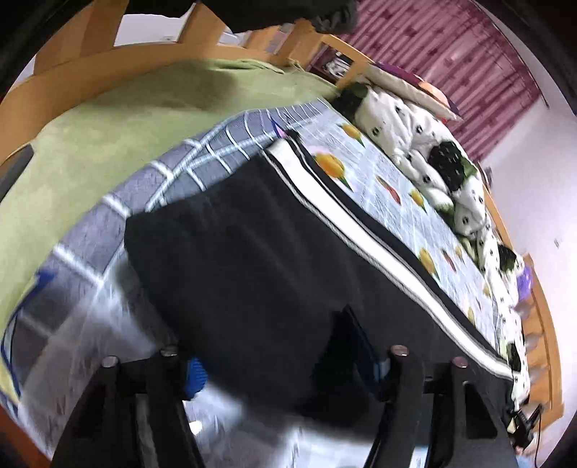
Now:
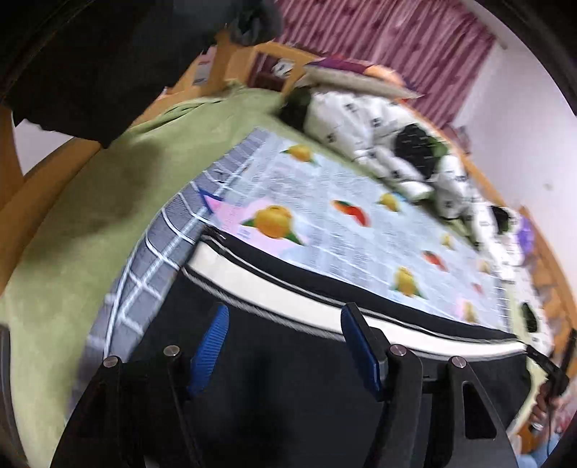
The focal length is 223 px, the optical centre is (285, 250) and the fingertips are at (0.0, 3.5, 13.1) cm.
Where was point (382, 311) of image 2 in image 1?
[414, 266]
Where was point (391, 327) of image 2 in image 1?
[417, 284]
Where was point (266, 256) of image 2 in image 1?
[329, 179]
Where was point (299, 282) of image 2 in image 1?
[354, 211]
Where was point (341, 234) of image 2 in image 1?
[381, 199]
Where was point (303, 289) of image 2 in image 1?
[356, 217]
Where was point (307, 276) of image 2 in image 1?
[360, 208]
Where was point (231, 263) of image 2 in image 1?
[303, 168]
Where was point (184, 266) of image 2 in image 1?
[263, 150]
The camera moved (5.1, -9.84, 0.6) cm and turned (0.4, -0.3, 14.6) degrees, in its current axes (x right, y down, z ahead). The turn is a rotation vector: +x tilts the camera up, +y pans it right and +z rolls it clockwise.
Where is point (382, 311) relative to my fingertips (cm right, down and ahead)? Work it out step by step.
Match in image 1: (414, 266)
Lens distortion: too large to triangulate
Depth by eye ≈ 25.3 cm
Right of the camera ≈ 12.3 cm
Down from the camera ≈ 7.7 cm
From the fingertips = (right, down, depth) − fingertips = (12.3, 7.7, 25.3) − (0.0, 3.5, 13.1) = (12.3, 4.2, 12.2) cm
Is that point where the fingertips would close? no
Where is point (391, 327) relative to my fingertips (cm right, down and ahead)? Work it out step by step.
Match in image 1: (417, 284)
Lens distortion: too large to triangulate
Depth by eye ≈ 24.8 cm
Right of the camera ≈ 13.5 cm
Down from the camera ≈ 9.8 cm
From the fingertips = (right, down, depth) − fingertips = (13.5, 9.8, 24.8) − (0.0, 3.5, 13.1) = (13.5, 6.3, 11.7) cm
Is that point where the fingertips would close? no
